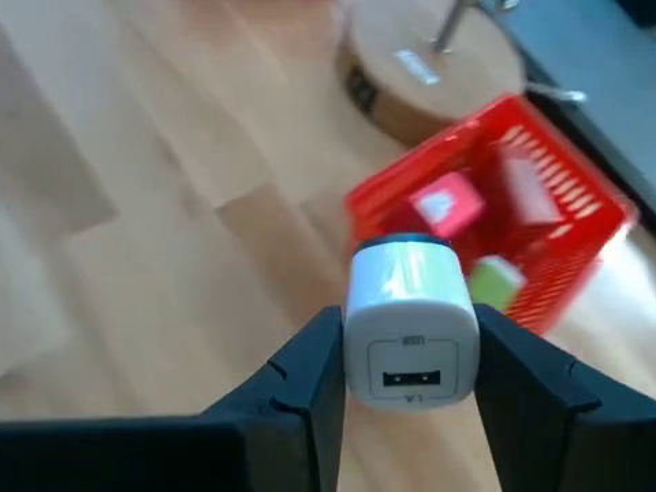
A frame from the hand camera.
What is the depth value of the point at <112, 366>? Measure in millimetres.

about 214 mm

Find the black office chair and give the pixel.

not found

